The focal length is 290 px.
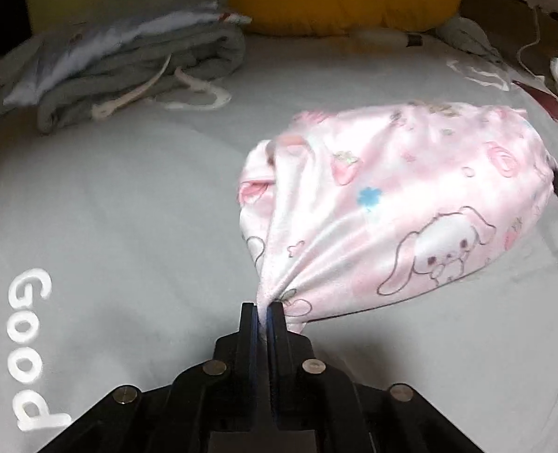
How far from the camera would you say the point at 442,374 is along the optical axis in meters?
0.101

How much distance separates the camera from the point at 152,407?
0.062 meters

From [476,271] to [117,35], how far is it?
15.73 inches

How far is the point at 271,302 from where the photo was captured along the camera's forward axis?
0.115 m

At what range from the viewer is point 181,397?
6.1 centimetres

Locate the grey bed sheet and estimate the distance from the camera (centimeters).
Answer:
(108,215), 16.1 centimeters

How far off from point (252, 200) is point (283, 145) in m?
0.035

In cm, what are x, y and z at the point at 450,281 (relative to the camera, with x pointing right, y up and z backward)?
(9.1, -2.8, -12.9)

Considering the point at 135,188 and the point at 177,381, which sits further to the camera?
the point at 135,188

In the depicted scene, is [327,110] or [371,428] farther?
[327,110]

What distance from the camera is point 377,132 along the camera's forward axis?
151 millimetres

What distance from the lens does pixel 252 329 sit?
0.098m

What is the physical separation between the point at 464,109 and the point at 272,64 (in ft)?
0.893

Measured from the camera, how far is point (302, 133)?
0.153 metres

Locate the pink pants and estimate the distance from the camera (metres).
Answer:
(406, 205), 0.119 metres

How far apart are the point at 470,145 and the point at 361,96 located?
0.168 metres

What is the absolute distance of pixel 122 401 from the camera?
57 millimetres

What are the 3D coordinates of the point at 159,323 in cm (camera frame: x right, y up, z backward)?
(-5.4, -4.4, -11.7)

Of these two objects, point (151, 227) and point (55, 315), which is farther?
point (151, 227)
